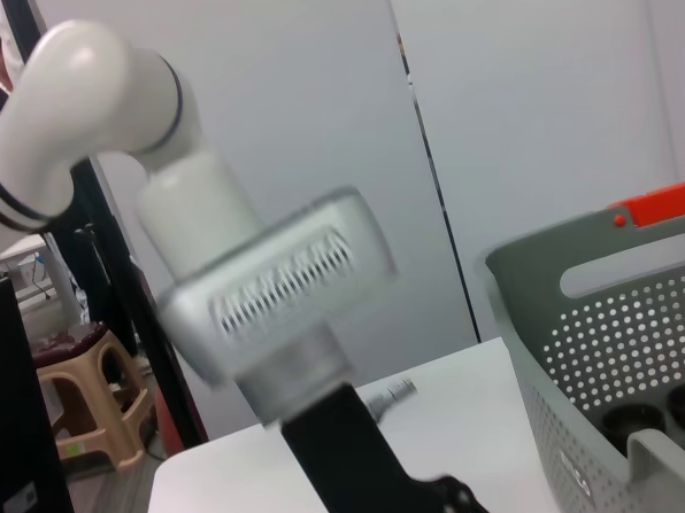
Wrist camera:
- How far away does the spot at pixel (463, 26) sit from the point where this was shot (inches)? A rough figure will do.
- About 32 in.
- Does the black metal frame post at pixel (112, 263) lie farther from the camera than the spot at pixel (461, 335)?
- Yes
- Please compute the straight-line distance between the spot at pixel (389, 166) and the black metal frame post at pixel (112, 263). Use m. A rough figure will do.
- It comes to 0.66 m.
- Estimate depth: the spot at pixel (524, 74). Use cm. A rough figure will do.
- 82 cm or so.
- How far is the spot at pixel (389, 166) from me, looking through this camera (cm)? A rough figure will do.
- Estimated at 88 cm.
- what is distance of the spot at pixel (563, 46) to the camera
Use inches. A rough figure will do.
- Its depth is about 32 in.
